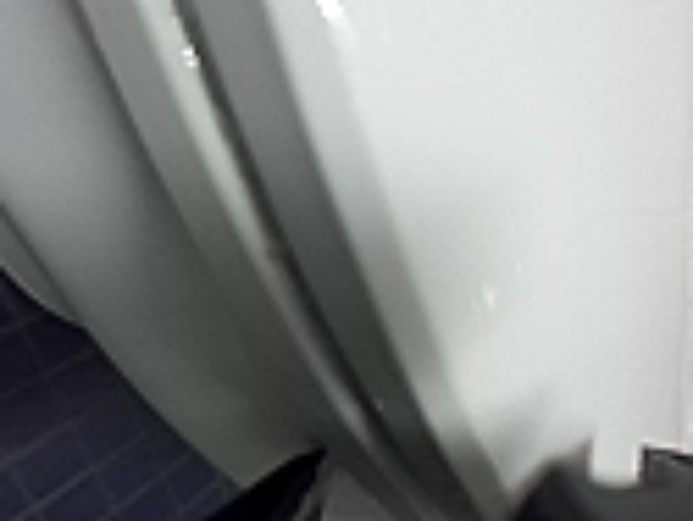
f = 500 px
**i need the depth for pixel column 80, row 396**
501mm

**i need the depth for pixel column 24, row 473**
462mm

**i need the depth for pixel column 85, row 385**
505mm

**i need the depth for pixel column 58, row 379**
489mm

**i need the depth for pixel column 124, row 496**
523mm

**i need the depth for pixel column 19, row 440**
462mm

